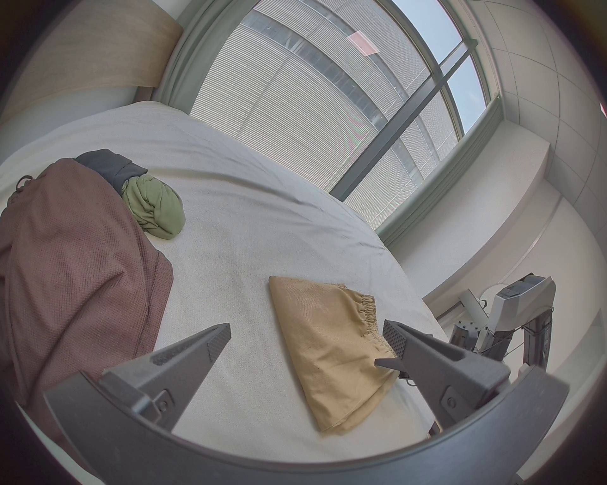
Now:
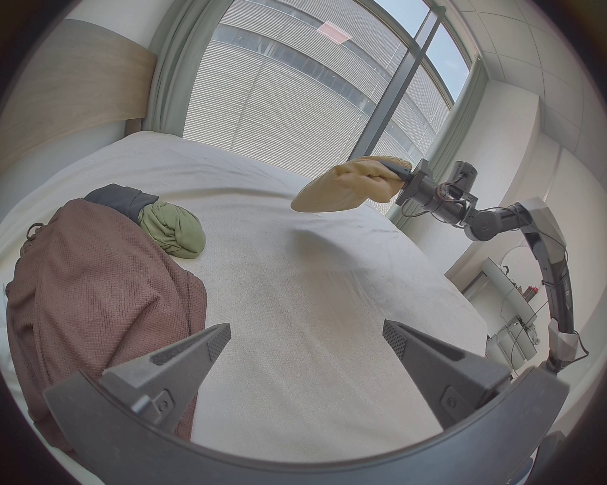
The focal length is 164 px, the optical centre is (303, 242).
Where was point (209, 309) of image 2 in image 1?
[172, 294]
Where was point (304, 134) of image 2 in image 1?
[311, 135]
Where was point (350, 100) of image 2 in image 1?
[364, 112]
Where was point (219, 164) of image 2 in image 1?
[219, 148]
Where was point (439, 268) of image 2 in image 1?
[418, 291]
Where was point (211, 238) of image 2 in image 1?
[191, 222]
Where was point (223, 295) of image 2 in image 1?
[190, 282]
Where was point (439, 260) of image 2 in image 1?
[420, 283]
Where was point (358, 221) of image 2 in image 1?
[347, 231]
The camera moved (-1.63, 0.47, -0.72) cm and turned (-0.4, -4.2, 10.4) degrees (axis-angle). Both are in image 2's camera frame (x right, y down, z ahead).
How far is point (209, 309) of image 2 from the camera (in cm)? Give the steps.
In image 1: (172, 294)
Lens distortion: too large to triangulate
Depth by eye ≈ 19.1 cm
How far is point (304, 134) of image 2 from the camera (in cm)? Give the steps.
In image 1: (311, 135)
Lens distortion: too large to triangulate
Depth by eye ≈ 112.3 cm
